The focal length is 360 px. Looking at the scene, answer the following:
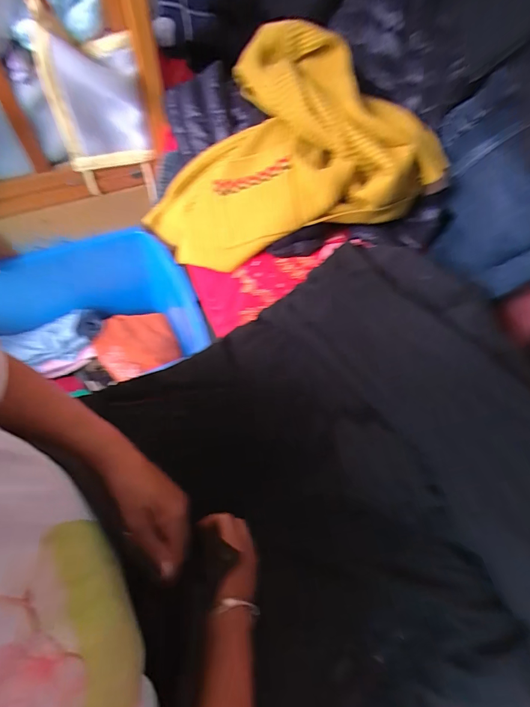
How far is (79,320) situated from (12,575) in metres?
0.856

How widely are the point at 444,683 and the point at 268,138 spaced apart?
0.730m

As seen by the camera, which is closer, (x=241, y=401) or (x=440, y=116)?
(x=241, y=401)

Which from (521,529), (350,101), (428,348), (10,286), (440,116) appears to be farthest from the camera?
(10,286)

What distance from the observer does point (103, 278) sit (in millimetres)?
905

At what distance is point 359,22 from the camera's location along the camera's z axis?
0.627 metres

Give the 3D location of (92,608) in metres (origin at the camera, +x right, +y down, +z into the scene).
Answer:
(-0.102, 0.150, 0.210)

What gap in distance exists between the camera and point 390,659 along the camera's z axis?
33.8 cm

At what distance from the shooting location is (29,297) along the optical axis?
2.871 feet

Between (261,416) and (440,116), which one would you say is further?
(440,116)

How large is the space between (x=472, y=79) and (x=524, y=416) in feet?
1.827

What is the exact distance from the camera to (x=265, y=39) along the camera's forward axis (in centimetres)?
58.3

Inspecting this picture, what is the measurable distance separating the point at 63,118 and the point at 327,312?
0.595m

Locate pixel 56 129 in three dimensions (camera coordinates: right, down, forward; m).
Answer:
(-0.379, -0.407, 0.648)

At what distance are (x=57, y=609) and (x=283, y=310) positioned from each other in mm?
397

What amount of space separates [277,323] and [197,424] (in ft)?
0.586

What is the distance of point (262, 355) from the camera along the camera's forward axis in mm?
505

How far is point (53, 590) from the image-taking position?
199 mm

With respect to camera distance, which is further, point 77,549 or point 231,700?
point 231,700

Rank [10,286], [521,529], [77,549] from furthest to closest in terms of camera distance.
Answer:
[10,286] > [521,529] > [77,549]

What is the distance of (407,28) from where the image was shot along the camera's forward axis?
0.639 meters

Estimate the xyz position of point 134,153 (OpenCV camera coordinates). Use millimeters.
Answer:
(-270, -414, 735)

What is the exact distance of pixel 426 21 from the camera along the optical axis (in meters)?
0.598
